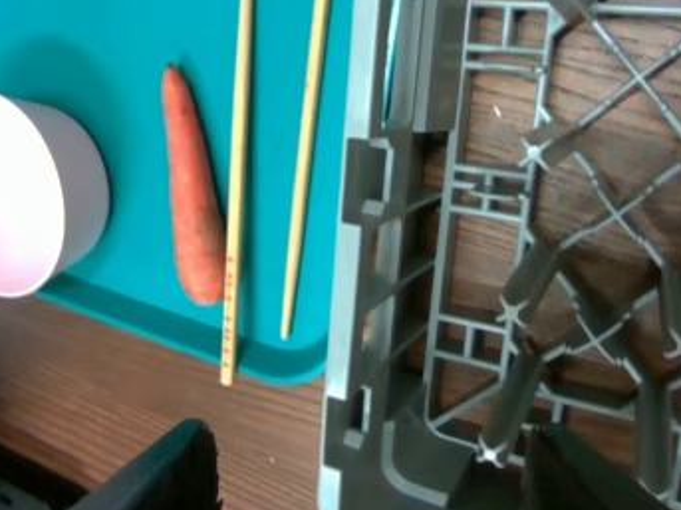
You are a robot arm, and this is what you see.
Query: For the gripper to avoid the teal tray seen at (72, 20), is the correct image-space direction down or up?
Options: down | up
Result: down
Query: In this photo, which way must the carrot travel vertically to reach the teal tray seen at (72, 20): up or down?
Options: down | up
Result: up
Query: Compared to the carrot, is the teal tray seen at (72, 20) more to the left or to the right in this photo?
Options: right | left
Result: left
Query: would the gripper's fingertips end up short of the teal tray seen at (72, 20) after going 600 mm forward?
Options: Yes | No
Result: No
